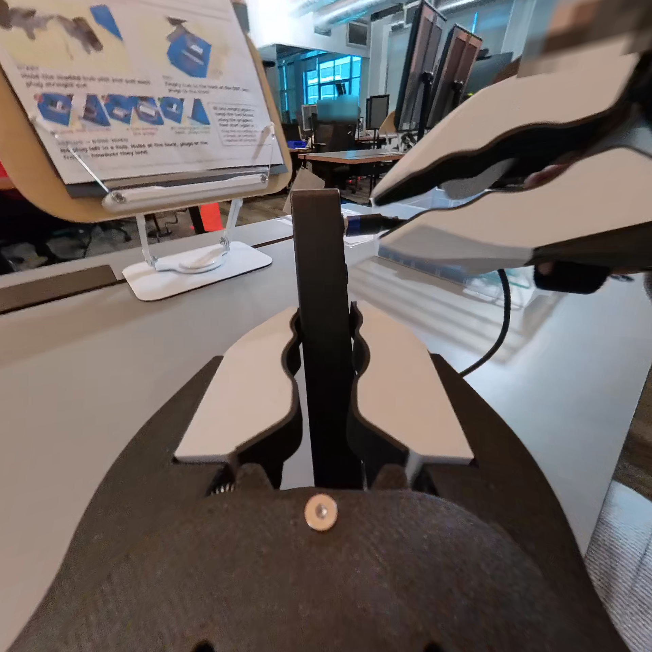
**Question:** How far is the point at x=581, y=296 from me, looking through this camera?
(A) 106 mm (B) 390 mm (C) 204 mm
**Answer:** B

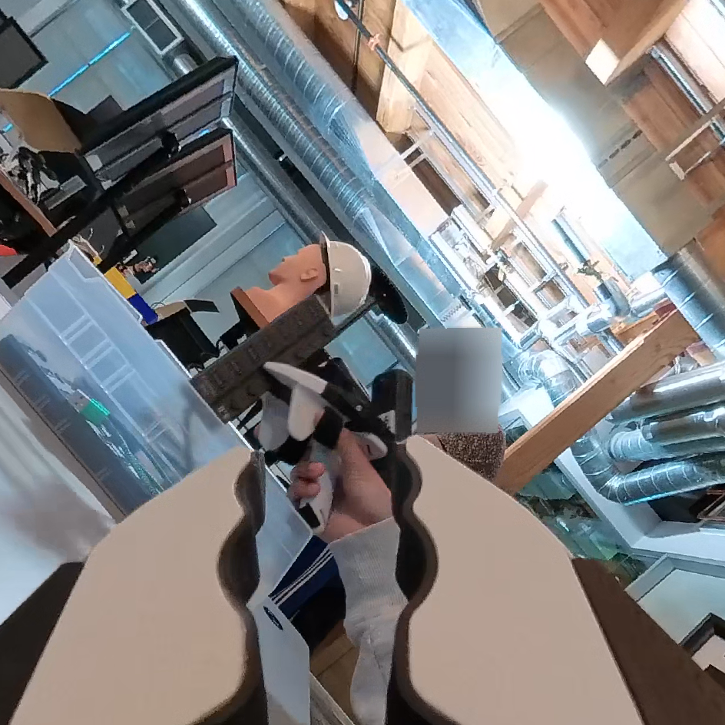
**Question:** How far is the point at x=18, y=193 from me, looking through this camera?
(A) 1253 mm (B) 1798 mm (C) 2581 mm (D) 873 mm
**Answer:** C

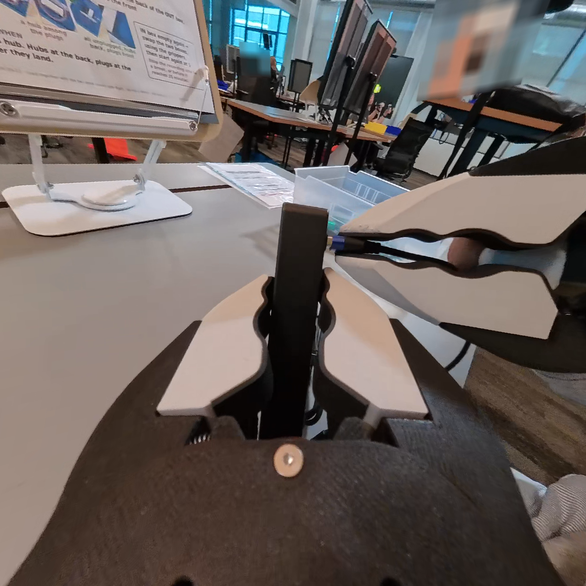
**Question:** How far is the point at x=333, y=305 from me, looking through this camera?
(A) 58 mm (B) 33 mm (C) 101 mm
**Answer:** C

